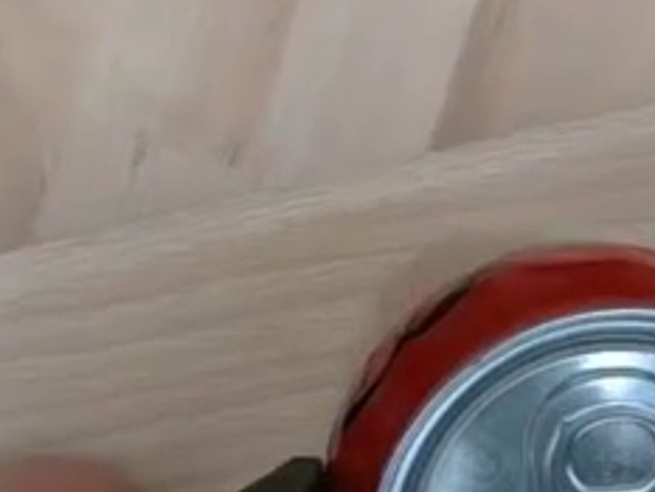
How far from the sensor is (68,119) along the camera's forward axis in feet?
0.830

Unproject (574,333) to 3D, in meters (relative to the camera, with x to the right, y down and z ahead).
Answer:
(0.025, 0.009, 0.089)

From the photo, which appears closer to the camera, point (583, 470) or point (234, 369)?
point (583, 470)

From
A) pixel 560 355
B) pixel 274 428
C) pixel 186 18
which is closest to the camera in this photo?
pixel 560 355

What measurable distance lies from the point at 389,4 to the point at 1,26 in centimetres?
9.7

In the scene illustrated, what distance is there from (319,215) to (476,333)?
0.121 m

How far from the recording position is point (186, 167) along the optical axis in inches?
9.93

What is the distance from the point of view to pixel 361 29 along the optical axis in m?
0.251

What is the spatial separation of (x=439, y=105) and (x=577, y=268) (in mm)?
156

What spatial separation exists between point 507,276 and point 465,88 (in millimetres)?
156

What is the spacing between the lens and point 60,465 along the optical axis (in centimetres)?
20.9

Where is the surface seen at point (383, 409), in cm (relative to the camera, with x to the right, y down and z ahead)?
(0.6, 1.8, 9.8)

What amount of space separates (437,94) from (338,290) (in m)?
0.069

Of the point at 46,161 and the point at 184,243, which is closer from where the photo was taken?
the point at 184,243

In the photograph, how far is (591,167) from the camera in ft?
0.693

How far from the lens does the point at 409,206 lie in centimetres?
21.3

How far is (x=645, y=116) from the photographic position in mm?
211

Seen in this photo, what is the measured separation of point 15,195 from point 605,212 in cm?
15.0

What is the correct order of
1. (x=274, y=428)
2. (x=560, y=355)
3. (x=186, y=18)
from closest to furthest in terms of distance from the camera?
(x=560, y=355)
(x=274, y=428)
(x=186, y=18)

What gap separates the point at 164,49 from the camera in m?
0.252

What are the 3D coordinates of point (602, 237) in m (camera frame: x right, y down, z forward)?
(0.066, -0.002, 0.211)

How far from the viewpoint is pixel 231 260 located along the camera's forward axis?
21.4 centimetres

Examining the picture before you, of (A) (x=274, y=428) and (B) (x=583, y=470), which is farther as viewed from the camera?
(A) (x=274, y=428)
